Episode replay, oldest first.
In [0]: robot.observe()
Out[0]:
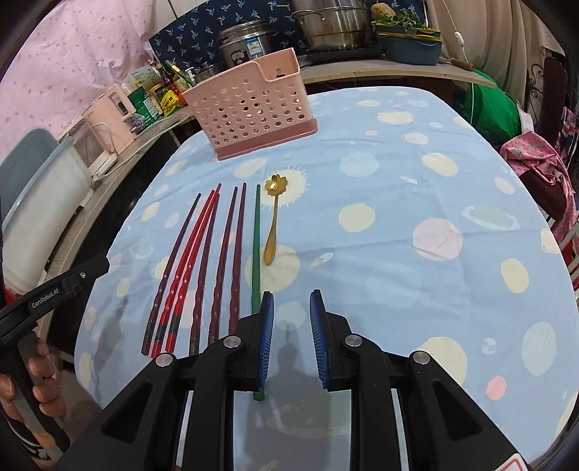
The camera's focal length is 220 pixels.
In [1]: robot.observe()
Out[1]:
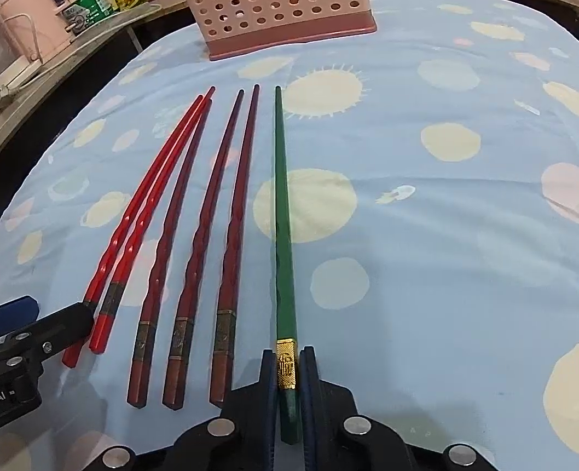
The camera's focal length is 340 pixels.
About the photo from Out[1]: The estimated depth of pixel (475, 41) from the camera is 10.0 inches.
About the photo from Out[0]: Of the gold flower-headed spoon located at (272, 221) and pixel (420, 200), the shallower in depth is pixel (420, 200).
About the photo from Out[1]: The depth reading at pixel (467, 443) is 3.5 inches.
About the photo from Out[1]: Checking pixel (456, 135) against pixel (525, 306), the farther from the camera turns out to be pixel (456, 135).
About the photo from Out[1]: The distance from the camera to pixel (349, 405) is 3.2 inches.
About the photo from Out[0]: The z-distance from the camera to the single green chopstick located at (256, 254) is 8.6 inches.
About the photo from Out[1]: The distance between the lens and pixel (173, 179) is 8.5 inches.
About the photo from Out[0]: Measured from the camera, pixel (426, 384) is 2.0 inches away.
